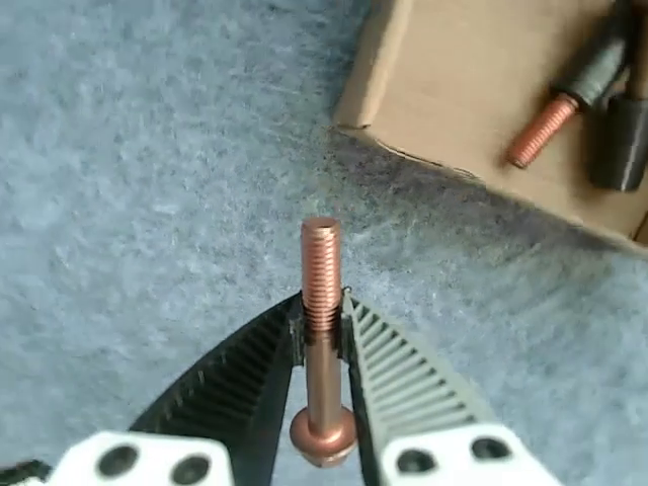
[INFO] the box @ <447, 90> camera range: 0.185 meters
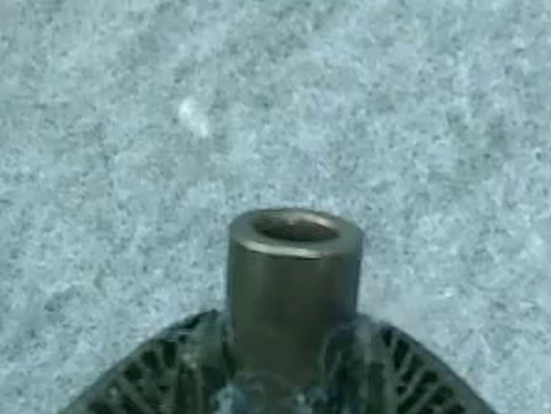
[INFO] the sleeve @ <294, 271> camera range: 0.105 meters
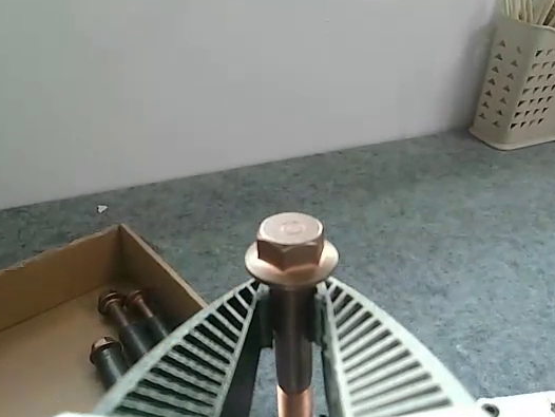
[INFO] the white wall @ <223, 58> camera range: 0.483 meters
